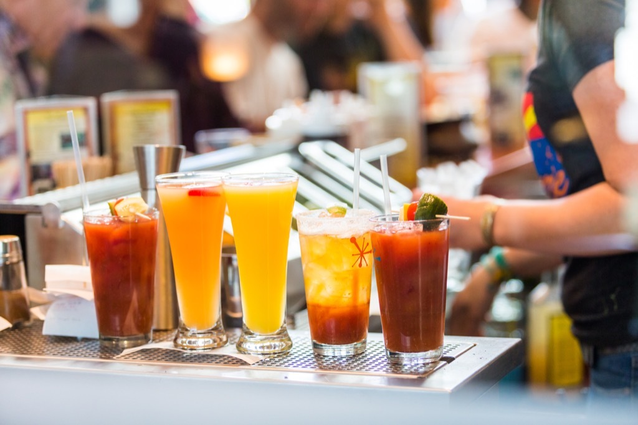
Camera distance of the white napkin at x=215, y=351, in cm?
~134.3 centimeters.

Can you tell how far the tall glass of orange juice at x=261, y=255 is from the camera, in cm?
~131.1 centimeters.

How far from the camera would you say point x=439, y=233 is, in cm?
~125.6 centimeters.

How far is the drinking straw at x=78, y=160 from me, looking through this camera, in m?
~1.382 meters.

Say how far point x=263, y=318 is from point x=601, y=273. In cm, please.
~49.0 centimeters.

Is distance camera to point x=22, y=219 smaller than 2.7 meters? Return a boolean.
True

